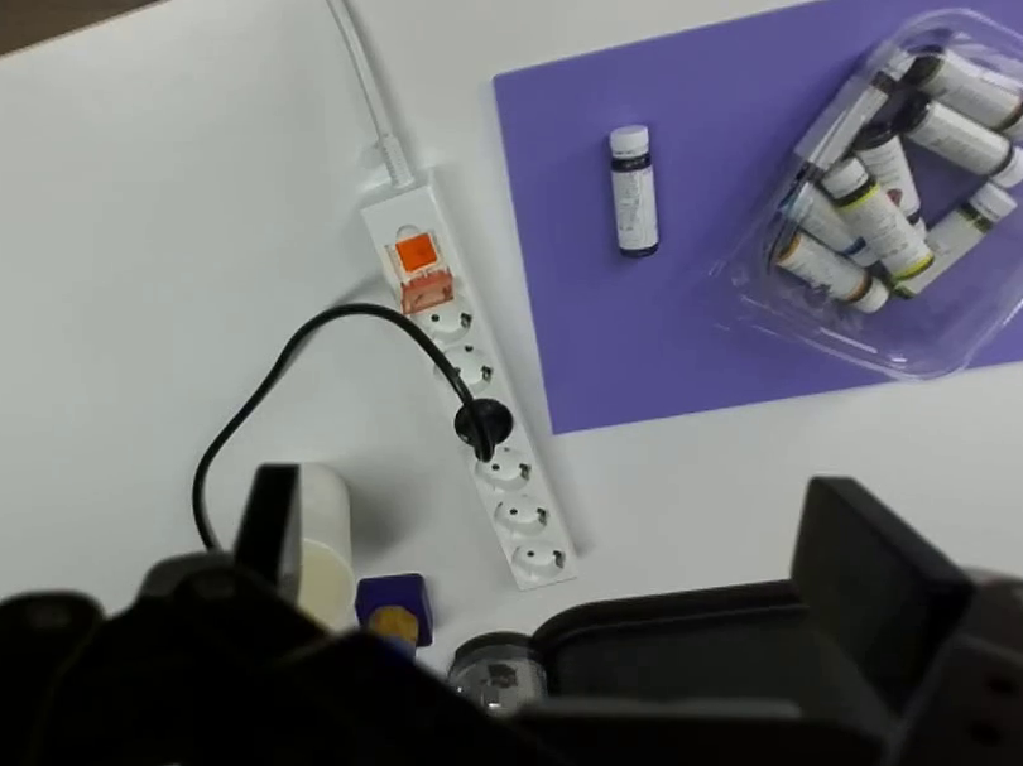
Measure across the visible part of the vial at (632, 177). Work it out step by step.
True span ≈ 7.9 cm
Opposite edges: (628, 127), (639, 256)
Apparent span = √((639 - 628)² + (256 - 127)²) = 129 px
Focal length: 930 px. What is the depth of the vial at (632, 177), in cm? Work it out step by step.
Distance from the camera = focal length · true span / apparent span = 930 · 7.9 / 129 = 57.0 cm
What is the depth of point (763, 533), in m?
0.707
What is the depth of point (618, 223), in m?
0.574
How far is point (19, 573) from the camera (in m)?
0.776
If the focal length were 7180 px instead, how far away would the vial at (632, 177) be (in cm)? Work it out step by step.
Distance from the camera = focal length · true span / apparent span = 7180 · 7.9 / 129 = 439.7 cm
